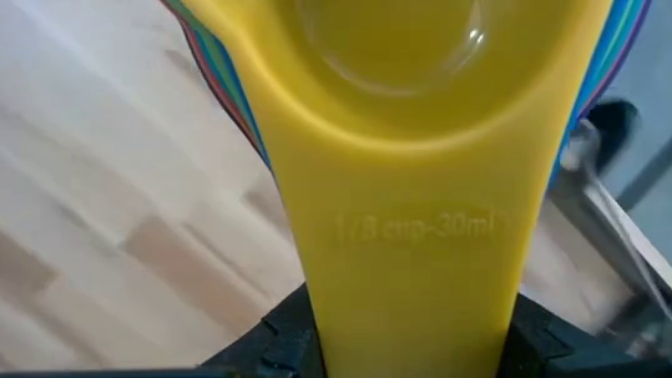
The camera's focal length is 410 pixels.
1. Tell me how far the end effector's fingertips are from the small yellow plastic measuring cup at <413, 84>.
About 6.1 centimetres
